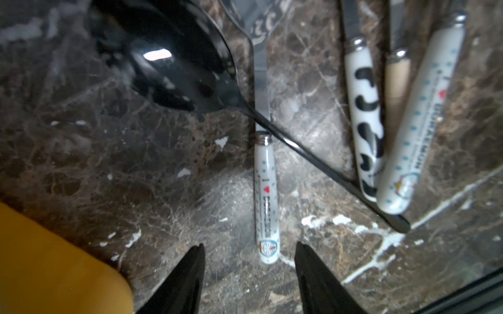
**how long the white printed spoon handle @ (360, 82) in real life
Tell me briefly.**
7.3 cm, roughly.

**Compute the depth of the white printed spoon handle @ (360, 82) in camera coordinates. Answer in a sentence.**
The depth is 8.5 cm.

